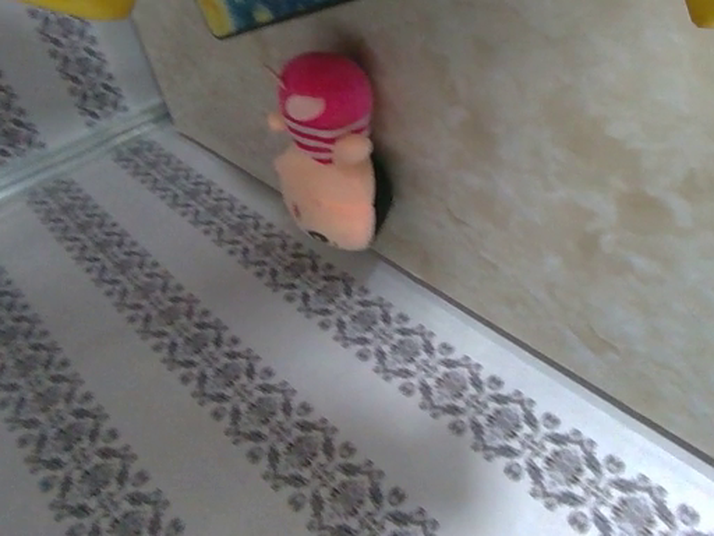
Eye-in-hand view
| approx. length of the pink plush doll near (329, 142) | 17.0 centimetres. |
